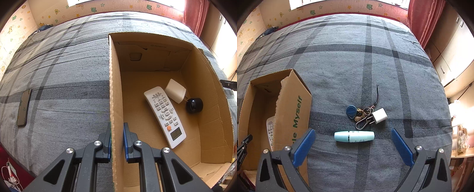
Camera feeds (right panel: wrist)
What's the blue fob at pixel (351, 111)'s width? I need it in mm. 27 millimeters or so.
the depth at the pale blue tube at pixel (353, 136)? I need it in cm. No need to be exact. Somewhere near 18 centimeters.
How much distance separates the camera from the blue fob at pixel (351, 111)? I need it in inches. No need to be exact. Estimated at 9 inches.
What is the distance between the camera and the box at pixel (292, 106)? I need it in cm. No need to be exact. It's about 14 centimeters away.
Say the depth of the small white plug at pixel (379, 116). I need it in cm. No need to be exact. Roughly 20 centimeters from the viewpoint.
